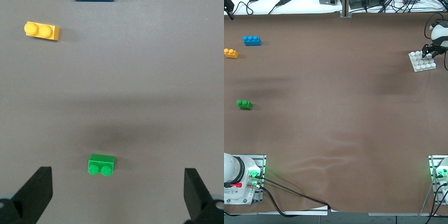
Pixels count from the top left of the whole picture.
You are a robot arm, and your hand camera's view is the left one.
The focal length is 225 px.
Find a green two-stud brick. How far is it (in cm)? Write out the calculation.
Location: (101, 164)
Edges: (87, 163), (114, 166)
Apparent span = sqrt((114 - 87)**2 + (166 - 163)**2) = 27 px
Actual span ~ 6.6 cm
Depth = focal length * actual span / apparent span = 225 * 6.6 / 27 = 55.0 cm
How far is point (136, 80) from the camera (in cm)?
55.8
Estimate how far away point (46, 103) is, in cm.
56.3
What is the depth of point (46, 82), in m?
0.55
